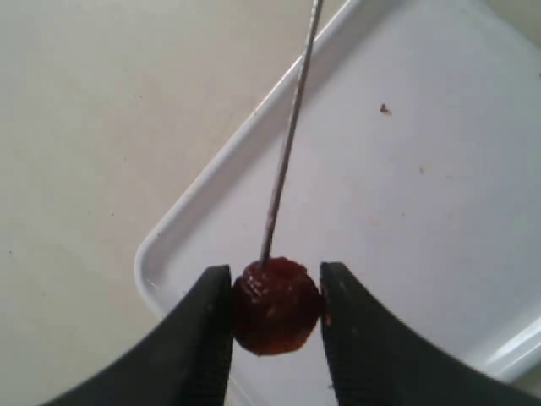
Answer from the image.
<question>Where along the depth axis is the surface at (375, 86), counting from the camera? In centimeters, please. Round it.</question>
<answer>23 centimeters</answer>
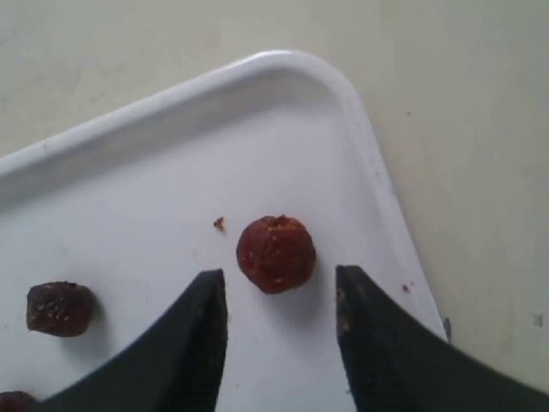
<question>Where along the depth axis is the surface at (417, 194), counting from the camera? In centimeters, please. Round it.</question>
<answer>16 centimeters</answer>
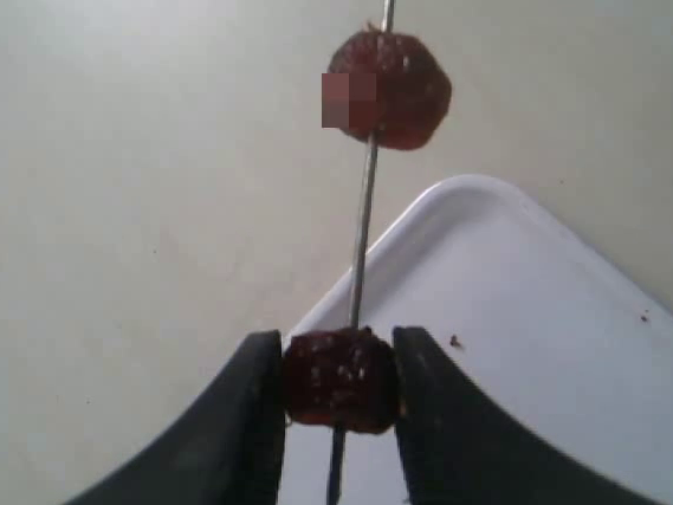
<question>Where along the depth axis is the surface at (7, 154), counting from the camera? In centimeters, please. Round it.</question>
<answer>34 centimeters</answer>
